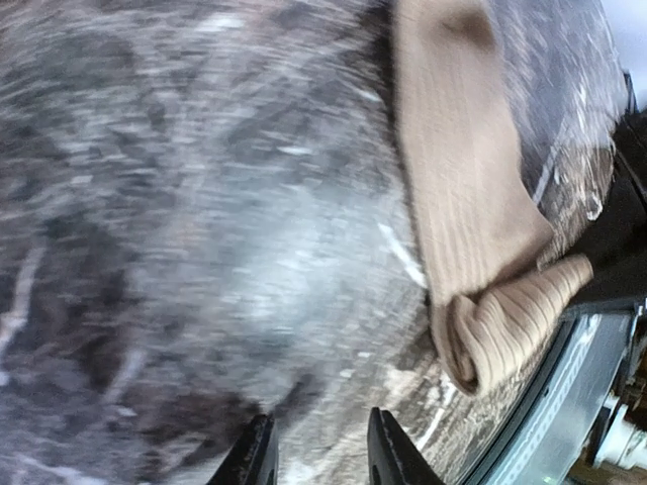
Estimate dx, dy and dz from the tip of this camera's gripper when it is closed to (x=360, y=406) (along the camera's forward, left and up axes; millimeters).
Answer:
(24, -14, -5)

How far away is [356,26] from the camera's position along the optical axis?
9.4 centimetres

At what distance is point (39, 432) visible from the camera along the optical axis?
63 millimetres

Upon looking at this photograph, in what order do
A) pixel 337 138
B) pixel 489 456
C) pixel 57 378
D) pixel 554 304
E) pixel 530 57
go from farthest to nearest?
pixel 489 456
pixel 530 57
pixel 554 304
pixel 337 138
pixel 57 378

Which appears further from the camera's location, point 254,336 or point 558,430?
point 558,430

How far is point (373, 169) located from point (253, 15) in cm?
5.8

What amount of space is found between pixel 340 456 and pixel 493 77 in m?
0.174

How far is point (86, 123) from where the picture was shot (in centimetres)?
6.3

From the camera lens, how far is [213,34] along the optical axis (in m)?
0.075

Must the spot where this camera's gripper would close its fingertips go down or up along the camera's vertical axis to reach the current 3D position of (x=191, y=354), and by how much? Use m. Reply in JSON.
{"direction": "up", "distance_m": 0.025}

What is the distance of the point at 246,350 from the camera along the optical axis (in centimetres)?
9.1

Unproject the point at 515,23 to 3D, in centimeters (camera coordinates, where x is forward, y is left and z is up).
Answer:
(14.3, -11.1, 12.2)

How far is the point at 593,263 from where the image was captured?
0.389 ft

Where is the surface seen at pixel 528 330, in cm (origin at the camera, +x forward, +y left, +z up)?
(11.9, -8.6, -3.5)

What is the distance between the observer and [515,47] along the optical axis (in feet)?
0.470

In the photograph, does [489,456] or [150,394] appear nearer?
[150,394]

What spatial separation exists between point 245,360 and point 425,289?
0.070m

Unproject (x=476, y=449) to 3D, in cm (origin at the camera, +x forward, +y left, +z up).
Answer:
(17.7, -10.3, -13.0)

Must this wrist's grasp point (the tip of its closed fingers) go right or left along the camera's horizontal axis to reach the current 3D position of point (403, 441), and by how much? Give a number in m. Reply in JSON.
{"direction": "right", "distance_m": 0.019}

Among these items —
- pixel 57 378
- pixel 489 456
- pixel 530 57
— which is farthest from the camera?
pixel 489 456

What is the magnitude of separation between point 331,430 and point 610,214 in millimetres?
149

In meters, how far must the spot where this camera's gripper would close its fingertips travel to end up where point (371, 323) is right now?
0.038

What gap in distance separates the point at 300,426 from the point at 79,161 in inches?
3.98

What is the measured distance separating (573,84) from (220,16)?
257 mm

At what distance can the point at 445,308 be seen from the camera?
125 millimetres

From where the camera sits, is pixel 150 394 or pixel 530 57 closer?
pixel 150 394

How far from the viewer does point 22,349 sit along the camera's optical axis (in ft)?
0.198
